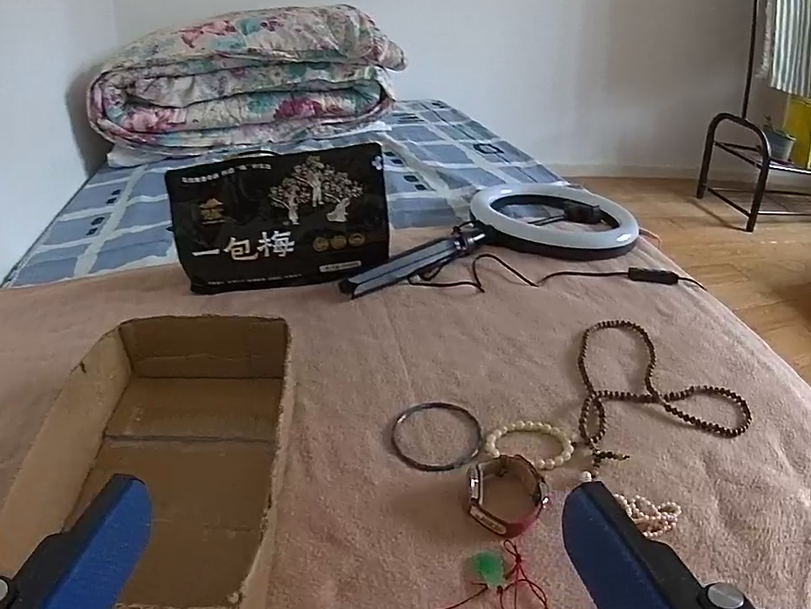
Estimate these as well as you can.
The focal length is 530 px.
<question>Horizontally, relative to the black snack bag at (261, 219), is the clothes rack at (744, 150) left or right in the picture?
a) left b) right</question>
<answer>b)</answer>
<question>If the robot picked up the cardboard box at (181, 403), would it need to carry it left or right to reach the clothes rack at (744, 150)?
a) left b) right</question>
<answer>b)</answer>
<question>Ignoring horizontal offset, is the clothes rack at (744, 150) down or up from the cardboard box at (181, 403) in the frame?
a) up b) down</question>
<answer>a)</answer>
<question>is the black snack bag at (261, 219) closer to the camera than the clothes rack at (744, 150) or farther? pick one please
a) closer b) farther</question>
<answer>a)</answer>
